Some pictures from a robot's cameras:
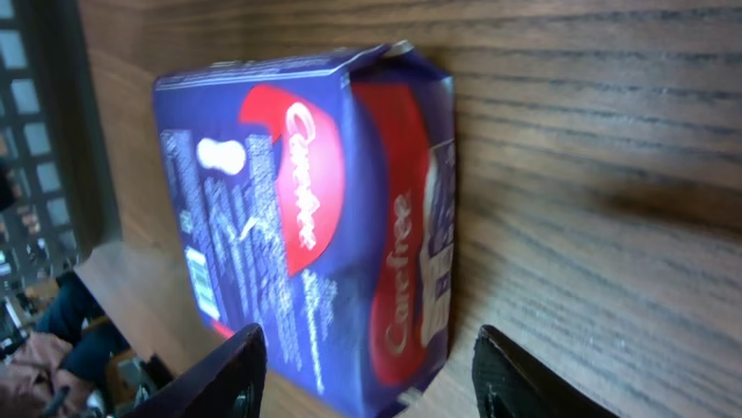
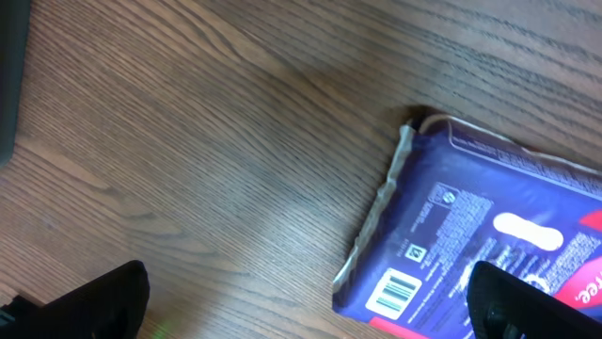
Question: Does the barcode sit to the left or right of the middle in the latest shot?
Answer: right

